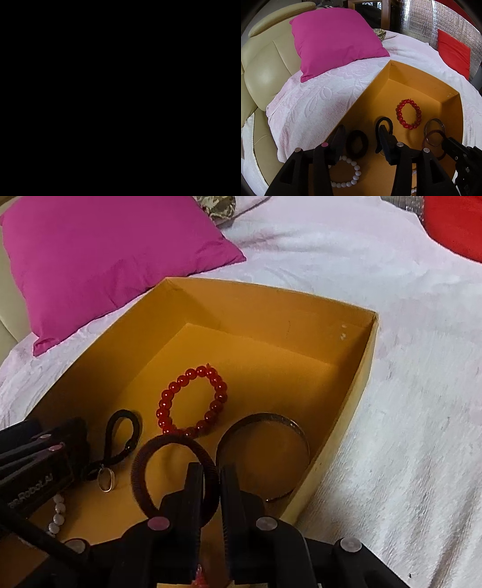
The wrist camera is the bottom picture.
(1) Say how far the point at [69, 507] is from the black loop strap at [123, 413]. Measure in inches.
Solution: 4 in.
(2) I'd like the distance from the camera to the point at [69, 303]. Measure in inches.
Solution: 14 in.
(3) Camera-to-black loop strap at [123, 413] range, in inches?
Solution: 8 in.
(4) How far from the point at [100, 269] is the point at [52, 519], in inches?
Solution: 14 in.
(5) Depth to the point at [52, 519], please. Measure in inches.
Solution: 7 in.
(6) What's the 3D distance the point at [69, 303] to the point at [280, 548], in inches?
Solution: 17 in.
